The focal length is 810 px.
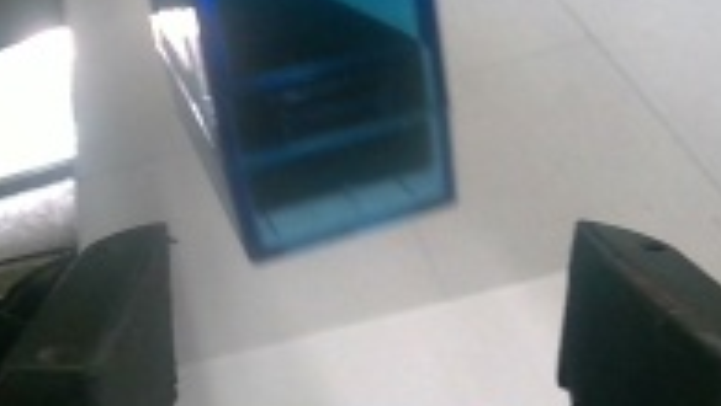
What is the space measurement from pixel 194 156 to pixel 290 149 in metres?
0.215

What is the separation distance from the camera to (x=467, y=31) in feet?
1.044

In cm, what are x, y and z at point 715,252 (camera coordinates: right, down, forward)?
(10.1, 1.5, 23.7)

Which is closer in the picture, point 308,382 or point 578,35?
point 308,382

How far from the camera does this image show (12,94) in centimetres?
128.7

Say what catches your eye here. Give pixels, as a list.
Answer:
- stamp (312, 35)

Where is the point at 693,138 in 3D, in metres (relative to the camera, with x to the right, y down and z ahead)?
(0.106, -0.021, 0.268)

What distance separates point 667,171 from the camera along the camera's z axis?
0.260 metres

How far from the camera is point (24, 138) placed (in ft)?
4.155

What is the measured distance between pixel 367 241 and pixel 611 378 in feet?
0.532

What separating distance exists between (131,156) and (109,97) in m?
0.038

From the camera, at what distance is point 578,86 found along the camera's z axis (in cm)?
29.0

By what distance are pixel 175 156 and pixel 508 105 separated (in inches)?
4.70

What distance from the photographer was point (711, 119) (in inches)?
10.77

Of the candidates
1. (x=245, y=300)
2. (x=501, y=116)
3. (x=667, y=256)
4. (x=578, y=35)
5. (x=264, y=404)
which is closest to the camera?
(x=667, y=256)

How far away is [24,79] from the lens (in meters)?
1.287

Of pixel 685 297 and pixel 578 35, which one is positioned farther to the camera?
pixel 578 35

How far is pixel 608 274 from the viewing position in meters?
0.092
